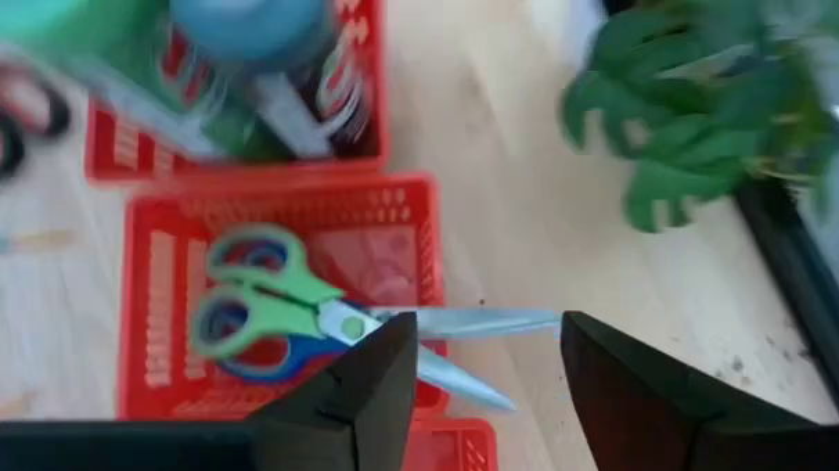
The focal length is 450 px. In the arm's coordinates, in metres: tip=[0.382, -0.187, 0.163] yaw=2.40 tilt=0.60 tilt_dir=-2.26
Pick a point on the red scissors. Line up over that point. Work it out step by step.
Red scissors: pixel (35, 110)
Where the gripper would land: (478, 341)
Error right in the image ~ -0.274 m
Error up in the image ~ 0.144 m
Image right, in the arm's axes = (cos(yaw), sin(yaw)) = (cos(2.40), sin(2.40)) = (-0.737, 0.675)
Image up, in the arm's axes = (-sin(yaw), cos(yaw)) = (-0.675, -0.737)
Move = error right * image right + error up * image up = -0.274 * (-0.737, 0.675) + 0.144 * (-0.675, -0.737) = (0.105, -0.291) m
New position = tip + move = (0.382, -0.187) + (0.105, -0.291) = (0.487, -0.478) m
Distance to move = sqrt(0.105**2 + (-0.291)**2) = 0.309 m
Lined up to begin with (within 0.02 m)? 0.309 >= 0.02, so no
